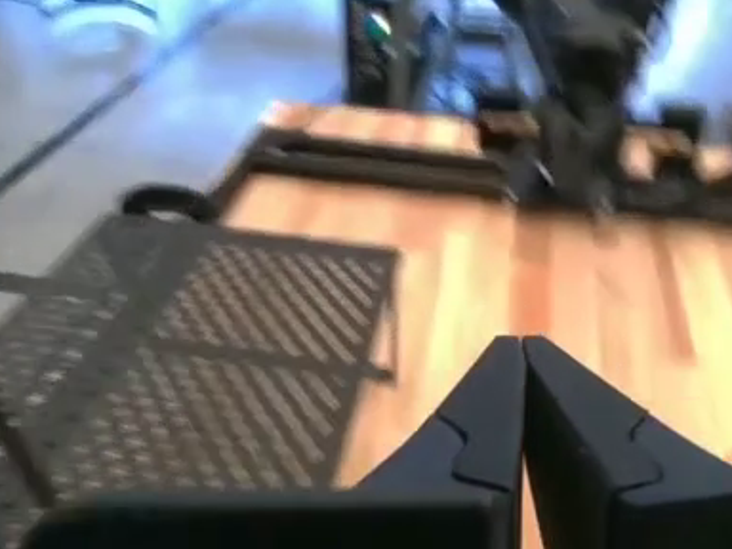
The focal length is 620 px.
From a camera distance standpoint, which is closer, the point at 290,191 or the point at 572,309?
the point at 572,309

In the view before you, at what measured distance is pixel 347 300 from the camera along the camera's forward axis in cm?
62.3

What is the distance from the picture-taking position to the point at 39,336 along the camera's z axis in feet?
1.987

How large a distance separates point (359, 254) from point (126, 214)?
27.2cm

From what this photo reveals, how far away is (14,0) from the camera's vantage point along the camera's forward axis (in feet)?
13.076

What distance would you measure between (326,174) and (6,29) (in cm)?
362.6

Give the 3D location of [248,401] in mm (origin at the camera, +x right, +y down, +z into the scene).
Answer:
(-95, 106, 538)

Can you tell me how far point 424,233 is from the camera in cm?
70.8

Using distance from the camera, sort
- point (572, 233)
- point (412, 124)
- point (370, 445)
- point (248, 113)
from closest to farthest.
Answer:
point (370, 445) → point (572, 233) → point (412, 124) → point (248, 113)

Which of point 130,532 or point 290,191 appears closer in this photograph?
point 130,532

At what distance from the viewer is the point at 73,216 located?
2274mm

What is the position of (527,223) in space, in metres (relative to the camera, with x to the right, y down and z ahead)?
(0.191, -0.060, 0.713)

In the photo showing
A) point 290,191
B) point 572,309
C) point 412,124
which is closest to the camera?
point 572,309

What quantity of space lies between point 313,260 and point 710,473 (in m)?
0.622

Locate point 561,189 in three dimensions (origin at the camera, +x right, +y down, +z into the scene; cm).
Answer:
(23.9, -10.4, 72.7)

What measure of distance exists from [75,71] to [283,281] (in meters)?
3.057

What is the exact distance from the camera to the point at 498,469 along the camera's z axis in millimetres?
61

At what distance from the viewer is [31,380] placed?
0.566 meters

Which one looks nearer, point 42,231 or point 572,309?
point 572,309

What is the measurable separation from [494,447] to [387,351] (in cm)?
50.8

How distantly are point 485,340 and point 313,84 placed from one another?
272.1cm

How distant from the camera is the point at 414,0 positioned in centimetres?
194.2

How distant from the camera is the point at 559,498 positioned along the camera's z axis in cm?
7.6
